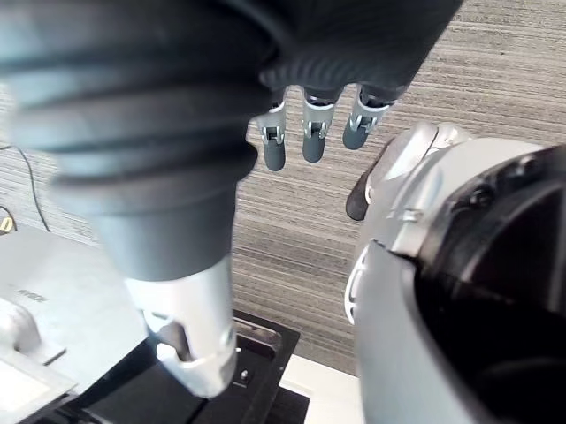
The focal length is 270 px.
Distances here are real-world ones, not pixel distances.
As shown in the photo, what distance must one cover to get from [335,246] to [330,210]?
0.281 feet

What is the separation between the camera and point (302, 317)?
26.22 inches

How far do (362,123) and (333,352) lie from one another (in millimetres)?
627

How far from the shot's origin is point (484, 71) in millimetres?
492

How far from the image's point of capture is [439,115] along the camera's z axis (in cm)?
52.2

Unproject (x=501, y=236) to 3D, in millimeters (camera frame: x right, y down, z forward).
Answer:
(64, 4, 75)

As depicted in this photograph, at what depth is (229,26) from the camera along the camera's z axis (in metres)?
0.047

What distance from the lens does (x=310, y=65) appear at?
71mm

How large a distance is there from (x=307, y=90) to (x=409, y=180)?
6.9 cm

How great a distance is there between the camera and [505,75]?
48.2 cm

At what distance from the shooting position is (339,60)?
7.1cm

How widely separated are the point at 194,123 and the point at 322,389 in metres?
0.738

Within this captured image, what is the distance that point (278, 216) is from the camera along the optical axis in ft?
2.172

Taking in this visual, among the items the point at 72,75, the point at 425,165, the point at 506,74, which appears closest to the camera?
the point at 72,75

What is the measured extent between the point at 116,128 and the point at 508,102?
66.3 cm

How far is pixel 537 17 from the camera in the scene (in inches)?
17.96

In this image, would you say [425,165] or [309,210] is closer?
[425,165]

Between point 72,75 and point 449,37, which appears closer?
point 72,75

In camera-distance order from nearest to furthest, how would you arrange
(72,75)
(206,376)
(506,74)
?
(72,75) → (206,376) → (506,74)

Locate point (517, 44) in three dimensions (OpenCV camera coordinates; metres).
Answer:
(0.437, -0.324, 0.471)

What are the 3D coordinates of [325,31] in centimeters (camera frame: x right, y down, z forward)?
(1.1, -4.4, 6.1)

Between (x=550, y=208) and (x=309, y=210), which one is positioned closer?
(x=550, y=208)

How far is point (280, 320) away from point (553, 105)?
2.298ft
